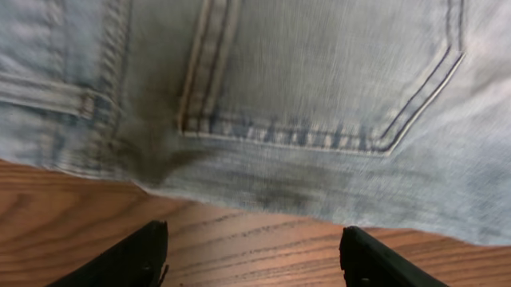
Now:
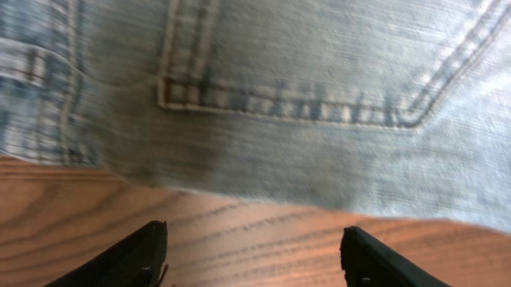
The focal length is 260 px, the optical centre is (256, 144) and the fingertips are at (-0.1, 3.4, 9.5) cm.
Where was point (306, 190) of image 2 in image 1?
[294, 202]
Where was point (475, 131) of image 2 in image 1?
[437, 156]
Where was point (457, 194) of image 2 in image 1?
[421, 208]
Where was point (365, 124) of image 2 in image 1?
[343, 149]
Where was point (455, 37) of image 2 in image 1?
[417, 80]
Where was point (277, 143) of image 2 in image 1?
[271, 164]
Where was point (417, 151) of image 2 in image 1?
[388, 171]
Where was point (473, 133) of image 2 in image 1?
[434, 157]
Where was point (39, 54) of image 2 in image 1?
[89, 95]
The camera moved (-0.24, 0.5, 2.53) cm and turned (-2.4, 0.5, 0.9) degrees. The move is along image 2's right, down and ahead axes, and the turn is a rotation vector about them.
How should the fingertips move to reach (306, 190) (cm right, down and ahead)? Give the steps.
Same point in image 1: (294, 202)
Lens distortion: small
Corrected for the turn = (294, 202) rotated by (2.4, -0.5, -0.9) degrees = (292, 190)
Shift in x = 292 - 306 = -14 px
Pixels from centre = 292 - 256 = 36 px
Depth = (focal length * move right - pixels from centre * move ahead) / shift = (260 * (-0.24) - 36 * 2.53) / (-14) = (-62.4 - 91.08) / (-14) = -153.48 / (-14) = 11.0 cm
Right of the camera = (x - centre x) * depth / focal length = (306 - 256) * 11.0 / 260 = 2.1 cm
Down from the camera = (y - centre y) * depth / focal length = (190 - 144) * 11.0 / 260 = 1.9 cm
Offset = (right, down, depth) - fingertips = (2.1, 1.9, 11.0) - (-0.1, 3.4, 9.5) = (2.2, -1.5, 1.5) cm
Between the fingers? no
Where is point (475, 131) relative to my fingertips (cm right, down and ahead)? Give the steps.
Same point in image 1: (437, 156)
Lens distortion: small
Corrected for the turn = (437, 156) rotated by (2.4, -0.5, -0.9) degrees = (434, 142)
Shift in x = 434 - 475 = -41 px
Pixels from centre = 434 - 256 = 178 px
Depth = (focal length * move right - pixels from centre * move ahead) / shift = (260 * (-0.24) - 178 * 2.53) / (-41) = (-62.4 - 450.34) / (-41) = -512.74 / (-41) = 12.5 cm
Right of the camera ~ 10.7 cm
Down from the camera ~ -0.6 cm
Offset = (right, down, depth) - fingertips = (10.7, -0.6, 12.5) - (-0.1, 3.4, 9.5) = (10.8, -4.0, 3.0) cm
Between the fingers? no
